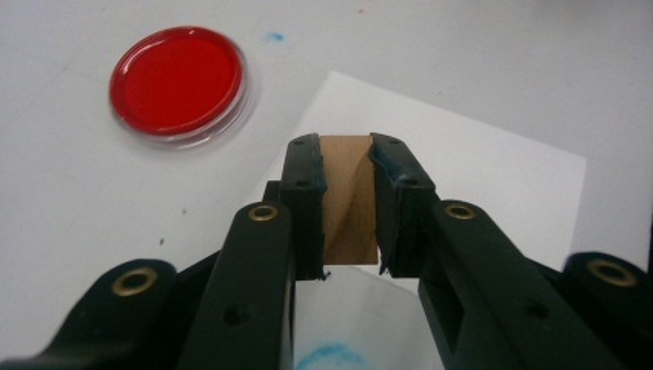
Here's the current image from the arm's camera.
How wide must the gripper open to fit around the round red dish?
From the image, the width of the round red dish is estimated at 0.077 m.
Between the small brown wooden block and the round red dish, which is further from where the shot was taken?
Of the round red dish and the small brown wooden block, the one farther from the camera is the round red dish.
